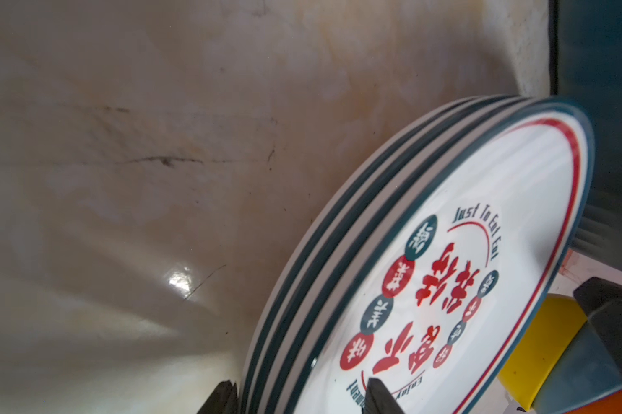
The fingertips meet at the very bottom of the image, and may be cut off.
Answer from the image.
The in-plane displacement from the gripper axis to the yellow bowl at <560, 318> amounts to 226 mm right and 76 mm down.
